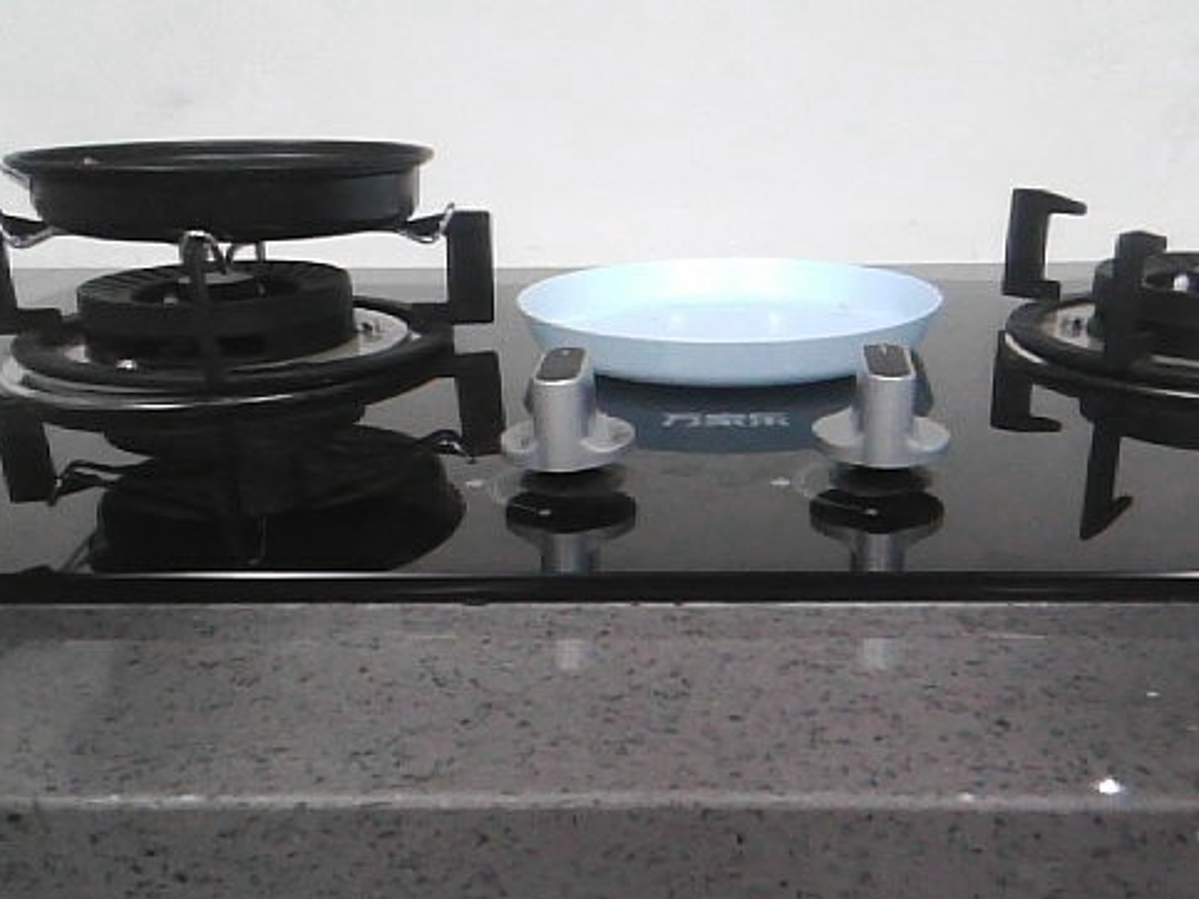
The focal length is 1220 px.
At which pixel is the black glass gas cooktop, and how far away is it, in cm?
(723, 495), 84.8 cm
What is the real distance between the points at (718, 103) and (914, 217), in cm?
14.1
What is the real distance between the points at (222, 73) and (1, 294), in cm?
31.5
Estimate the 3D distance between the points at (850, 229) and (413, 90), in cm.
28.5
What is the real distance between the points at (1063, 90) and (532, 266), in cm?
34.7
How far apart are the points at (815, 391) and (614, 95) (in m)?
0.375
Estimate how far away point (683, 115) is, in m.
0.754
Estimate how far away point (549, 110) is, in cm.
75.6
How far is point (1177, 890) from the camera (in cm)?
23.9
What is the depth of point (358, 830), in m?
0.238
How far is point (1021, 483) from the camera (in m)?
0.832
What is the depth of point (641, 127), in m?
0.759
